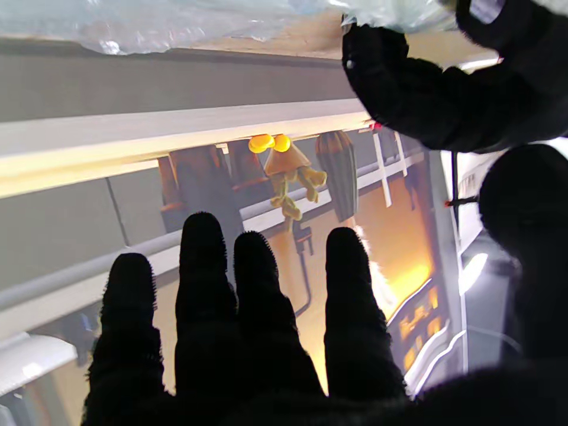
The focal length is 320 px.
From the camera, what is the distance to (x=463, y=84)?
176mm

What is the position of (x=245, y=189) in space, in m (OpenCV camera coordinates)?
(-0.060, -0.037, 0.500)

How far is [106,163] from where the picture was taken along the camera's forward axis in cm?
36.2

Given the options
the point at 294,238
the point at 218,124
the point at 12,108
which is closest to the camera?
the point at 12,108

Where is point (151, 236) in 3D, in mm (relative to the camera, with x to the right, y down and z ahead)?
(-163, 29, 393)

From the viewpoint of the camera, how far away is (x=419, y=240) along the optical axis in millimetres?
973

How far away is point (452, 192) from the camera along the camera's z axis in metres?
1.135

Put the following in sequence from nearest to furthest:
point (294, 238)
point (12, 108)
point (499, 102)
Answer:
1. point (499, 102)
2. point (12, 108)
3. point (294, 238)

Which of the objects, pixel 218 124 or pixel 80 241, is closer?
pixel 80 241

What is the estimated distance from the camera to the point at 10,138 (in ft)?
0.994

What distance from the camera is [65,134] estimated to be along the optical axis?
33.6 cm

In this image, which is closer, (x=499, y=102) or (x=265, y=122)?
(x=499, y=102)

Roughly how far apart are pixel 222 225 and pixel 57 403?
10.67 inches

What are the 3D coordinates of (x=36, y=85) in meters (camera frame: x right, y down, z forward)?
(-0.255, -0.132, 0.321)

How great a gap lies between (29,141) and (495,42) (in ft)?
1.271

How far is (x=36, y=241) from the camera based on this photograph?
12.32 inches

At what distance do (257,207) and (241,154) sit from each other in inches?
3.40

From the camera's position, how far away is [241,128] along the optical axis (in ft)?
1.652

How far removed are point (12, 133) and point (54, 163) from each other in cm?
4.4

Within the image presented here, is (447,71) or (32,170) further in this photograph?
(32,170)

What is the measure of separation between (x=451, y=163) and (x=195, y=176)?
0.969m

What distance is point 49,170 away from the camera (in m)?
0.323

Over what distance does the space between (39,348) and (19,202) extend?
0.147 meters
